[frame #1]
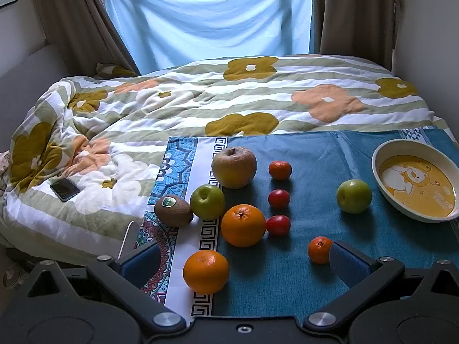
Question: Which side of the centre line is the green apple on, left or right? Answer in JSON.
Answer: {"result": "right"}

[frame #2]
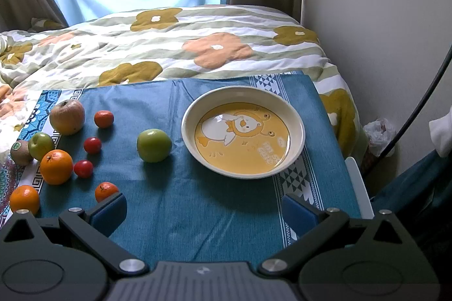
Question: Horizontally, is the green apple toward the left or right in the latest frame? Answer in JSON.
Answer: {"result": "left"}

